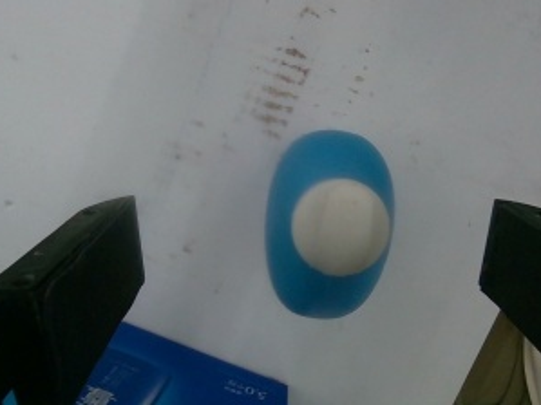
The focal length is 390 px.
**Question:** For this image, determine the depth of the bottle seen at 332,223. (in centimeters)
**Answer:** Roughly 12.5 centimeters

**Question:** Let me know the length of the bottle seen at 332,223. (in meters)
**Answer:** Roughly 0.079 meters

